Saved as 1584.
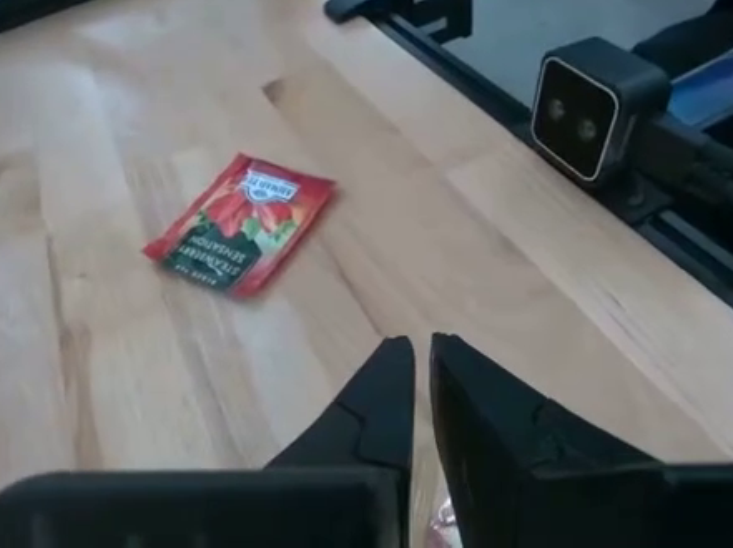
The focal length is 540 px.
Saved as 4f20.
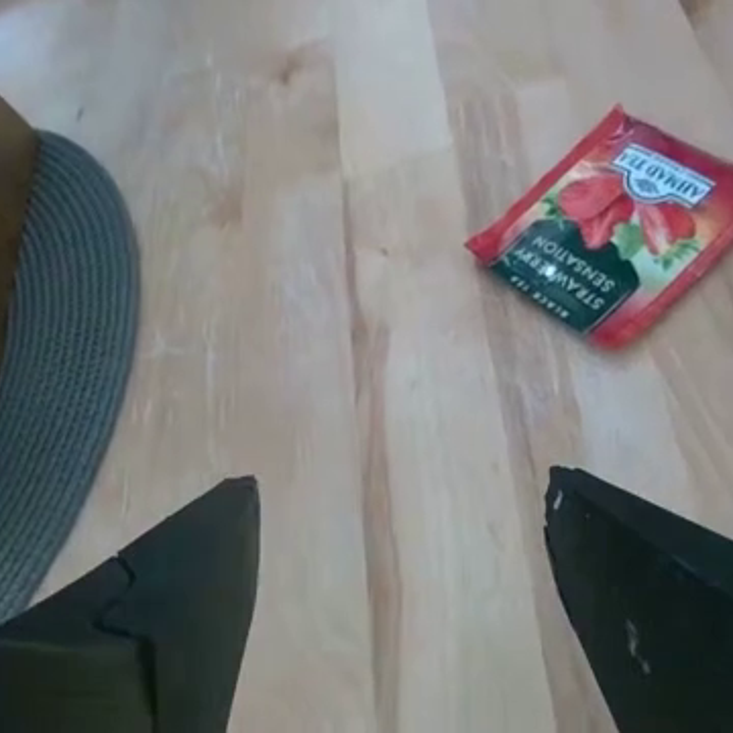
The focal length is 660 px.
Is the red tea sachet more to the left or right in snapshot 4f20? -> Right
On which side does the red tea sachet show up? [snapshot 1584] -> Left
